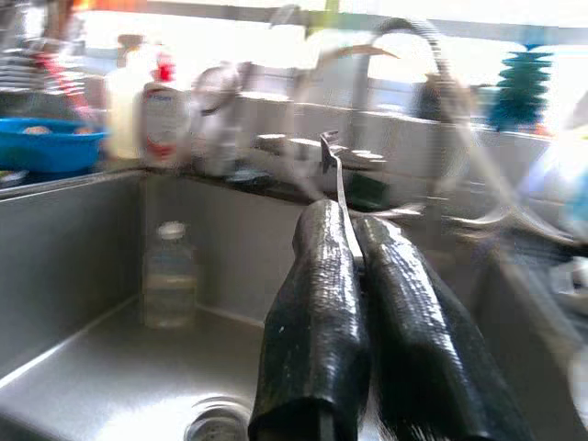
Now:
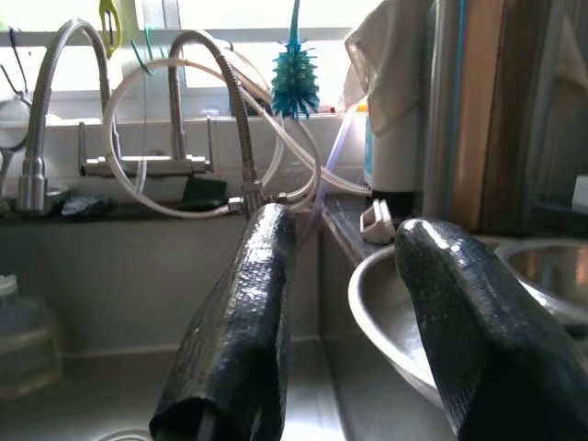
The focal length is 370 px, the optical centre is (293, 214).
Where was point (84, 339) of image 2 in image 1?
[217, 296]
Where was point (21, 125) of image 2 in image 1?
[217, 91]
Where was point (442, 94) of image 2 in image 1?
out of view
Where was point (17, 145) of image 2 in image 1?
[211, 109]
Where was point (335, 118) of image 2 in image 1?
[543, 142]
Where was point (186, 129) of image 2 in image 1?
[366, 122]
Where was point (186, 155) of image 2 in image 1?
[359, 149]
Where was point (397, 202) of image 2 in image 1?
out of view
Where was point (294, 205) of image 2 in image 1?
[467, 233]
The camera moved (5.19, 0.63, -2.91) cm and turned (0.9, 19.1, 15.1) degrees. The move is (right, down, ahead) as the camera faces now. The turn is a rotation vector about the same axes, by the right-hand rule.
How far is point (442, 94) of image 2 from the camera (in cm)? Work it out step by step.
In image 1: out of view, so can't triangulate
Depth ≈ 36.4 cm
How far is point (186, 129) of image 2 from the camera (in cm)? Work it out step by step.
In image 1: (366, 122)
Lens distortion: small
With the camera's turn undone = (366, 122) rotated by (-0.9, -19.1, -15.1) degrees = (217, 129)
Parallax in x = 217 − 186 = 31 px
Pixels from centre = 217 − 293 = -76 px
Depth = (focal length × move right − pixels from centre × move ahead) / parallax = (370 × 5.19 − (-76) × (-2.91)) / 31 = (1920.3 − 221.16) / 31 = 1699.14 / 31 = 54.8 cm
